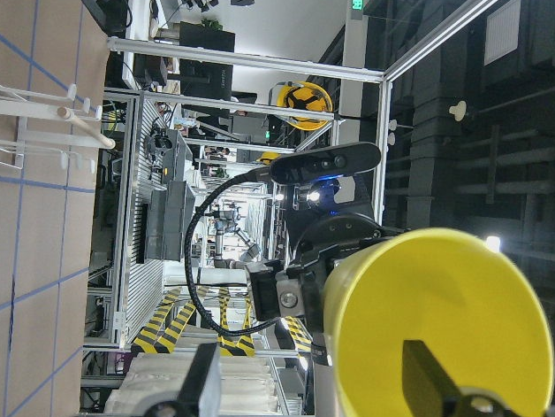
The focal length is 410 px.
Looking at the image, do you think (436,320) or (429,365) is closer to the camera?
(429,365)

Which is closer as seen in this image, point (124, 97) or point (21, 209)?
point (21, 209)

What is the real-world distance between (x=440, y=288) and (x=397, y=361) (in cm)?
4.0

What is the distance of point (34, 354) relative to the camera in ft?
3.07

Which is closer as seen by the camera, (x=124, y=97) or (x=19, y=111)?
(x=19, y=111)

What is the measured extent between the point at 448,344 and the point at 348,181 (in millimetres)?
165

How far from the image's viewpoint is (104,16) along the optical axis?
3.983ft

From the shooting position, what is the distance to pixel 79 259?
1.19 meters

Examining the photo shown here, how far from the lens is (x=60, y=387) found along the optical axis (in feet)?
3.67

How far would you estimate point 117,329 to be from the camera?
1831mm

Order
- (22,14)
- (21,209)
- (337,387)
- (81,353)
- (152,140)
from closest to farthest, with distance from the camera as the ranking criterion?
1. (337,387)
2. (22,14)
3. (21,209)
4. (81,353)
5. (152,140)

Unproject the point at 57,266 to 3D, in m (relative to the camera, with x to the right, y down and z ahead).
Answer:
(-0.555, 0.145, 1.033)

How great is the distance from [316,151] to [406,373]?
0.20 meters

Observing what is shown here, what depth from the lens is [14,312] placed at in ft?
2.71

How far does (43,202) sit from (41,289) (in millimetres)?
204

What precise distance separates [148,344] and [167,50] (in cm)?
137.5

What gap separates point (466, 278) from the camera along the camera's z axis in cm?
18.9

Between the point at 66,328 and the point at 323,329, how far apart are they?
3.773ft

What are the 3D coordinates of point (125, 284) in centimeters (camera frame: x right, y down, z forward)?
(-68.4, 34.1, 184.0)

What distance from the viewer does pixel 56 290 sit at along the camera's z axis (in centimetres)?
103.8

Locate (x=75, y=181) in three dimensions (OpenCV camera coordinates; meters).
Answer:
(-0.546, -0.074, 1.111)

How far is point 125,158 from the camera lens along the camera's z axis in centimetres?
185.8

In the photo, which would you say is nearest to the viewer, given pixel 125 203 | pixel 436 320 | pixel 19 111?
pixel 436 320
